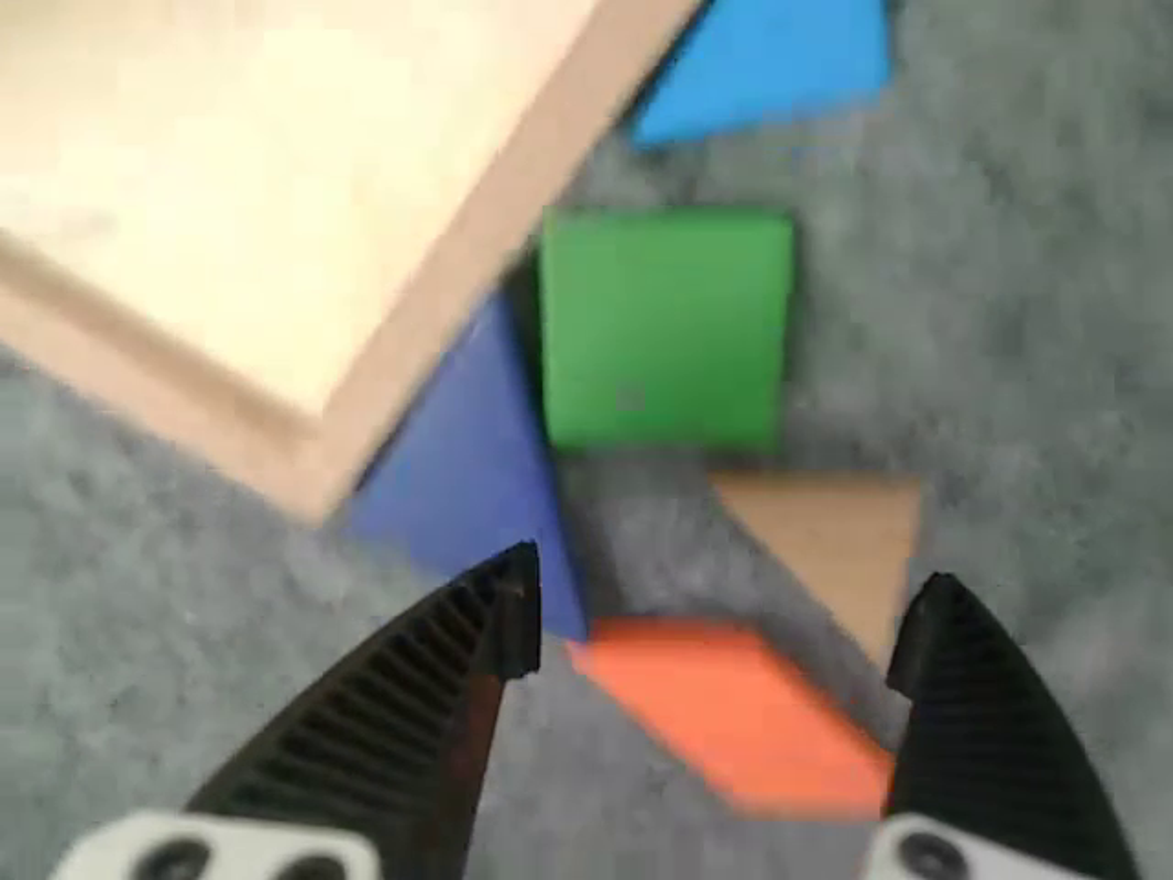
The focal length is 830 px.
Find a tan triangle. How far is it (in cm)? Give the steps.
Pixel: (833, 539)
Edges: (794, 574), (896, 476)
Size in pixels = √((896 − 794)² + (574 − 476)²) = 141 px
Real size ≈ 2.4 cm
Depth = focal length × real size / size in pixels = 830 × 2.4 / 141 = 14.1 cm
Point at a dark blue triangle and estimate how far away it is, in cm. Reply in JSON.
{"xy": [468, 470], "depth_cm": 13.2}
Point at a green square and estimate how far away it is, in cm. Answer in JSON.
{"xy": [668, 327], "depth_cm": 12.3}
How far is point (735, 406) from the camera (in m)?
0.127
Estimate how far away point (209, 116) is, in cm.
11.8
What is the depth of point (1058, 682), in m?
0.153
